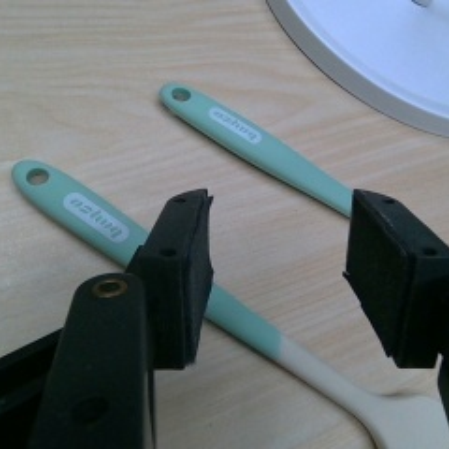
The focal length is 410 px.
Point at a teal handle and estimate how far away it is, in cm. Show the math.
Position in the image: (202, 113)
Endpoints: (249, 161), (266, 134)
Span in pixels = √((266 - 249)² + (161 - 134)²) = 32 px
Real span ≈ 1.4 cm
Depth = focal length × real span / span in pixels = 410 × 1.4 / 32 = 17.9 cm
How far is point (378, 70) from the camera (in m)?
0.212
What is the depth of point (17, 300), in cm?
12.4
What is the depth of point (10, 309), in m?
0.122
